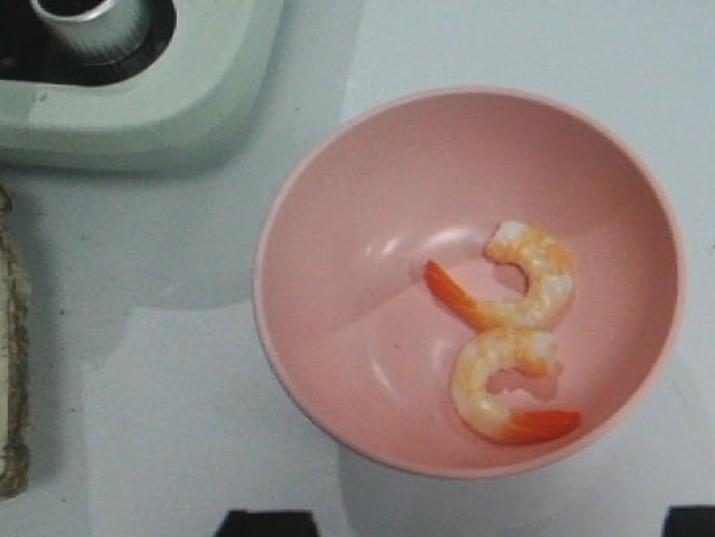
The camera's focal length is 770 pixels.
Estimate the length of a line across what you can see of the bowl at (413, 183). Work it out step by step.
Actual span ≈ 13.2 cm
Edges: (254, 282), (682, 282)
Span in the image = 682 - 254 = 428 px
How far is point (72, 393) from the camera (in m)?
0.295
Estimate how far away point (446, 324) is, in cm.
28.8
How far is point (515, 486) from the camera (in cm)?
27.7
